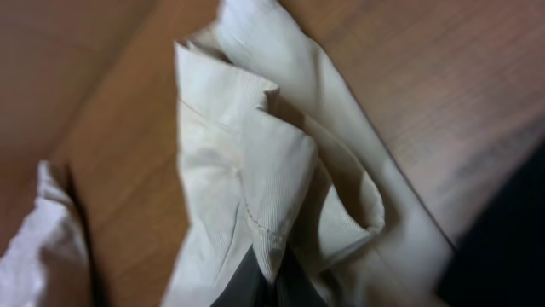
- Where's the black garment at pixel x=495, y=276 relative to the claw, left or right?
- Right.
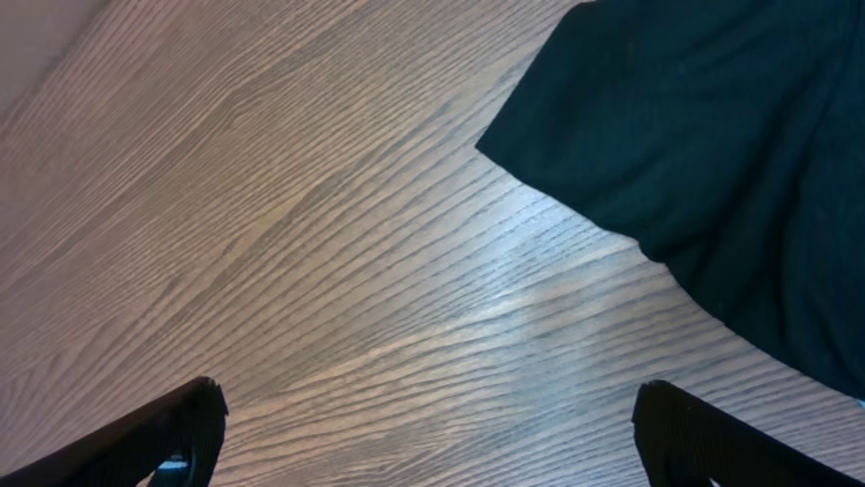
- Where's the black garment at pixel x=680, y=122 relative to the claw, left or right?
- Right.
